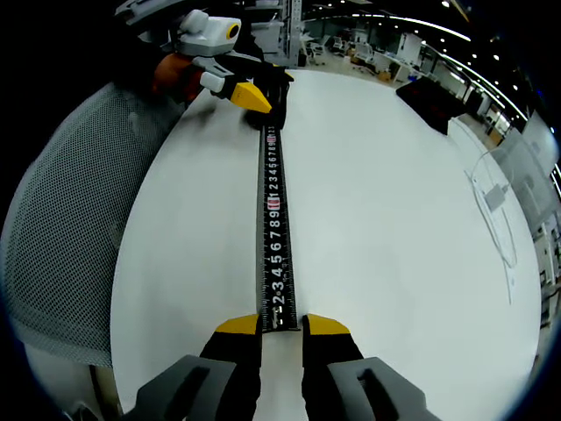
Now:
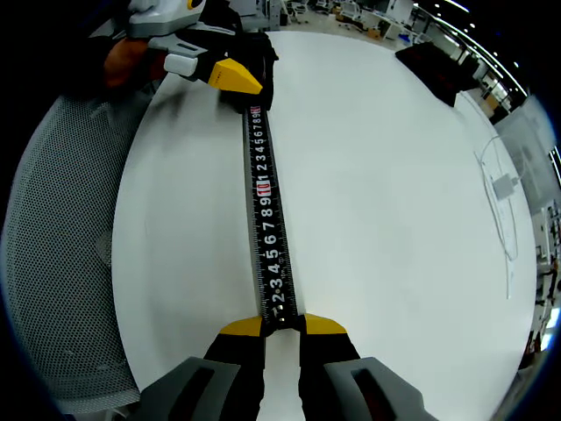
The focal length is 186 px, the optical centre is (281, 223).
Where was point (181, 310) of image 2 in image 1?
[179, 281]
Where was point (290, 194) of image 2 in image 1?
[293, 194]
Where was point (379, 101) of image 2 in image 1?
[377, 131]
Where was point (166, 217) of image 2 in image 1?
[184, 201]
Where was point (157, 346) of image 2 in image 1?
[144, 317]
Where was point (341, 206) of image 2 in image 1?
[336, 207]
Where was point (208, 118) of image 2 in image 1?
[230, 132]
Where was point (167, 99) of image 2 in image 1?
[198, 114]
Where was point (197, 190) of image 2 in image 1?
[215, 184]
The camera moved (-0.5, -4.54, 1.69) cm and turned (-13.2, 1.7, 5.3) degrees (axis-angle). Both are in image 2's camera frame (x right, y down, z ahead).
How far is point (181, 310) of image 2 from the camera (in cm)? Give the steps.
Same point in image 1: (179, 281)
Lens distortion: too large to triangulate
Depth by eye ≈ 12.4 cm
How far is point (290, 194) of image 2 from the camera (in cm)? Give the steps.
Same point in image 1: (293, 194)
Lens distortion: small
With the camera's turn undone = (293, 194) rotated by (13.2, -1.7, -5.3) degrees = (283, 147)
Parallax in y = 147 - 194 = -47 px
Pixels from centre = 147 - 223 = -76 px
Depth = (focal length × move down - pixels from centre × move ahead) / parallax = (186 × (-4.54) - (-76) × 1.69) / (-47) = (-844.44 - (-128.44)) / (-47) = -716 / (-47) = 15.2 cm
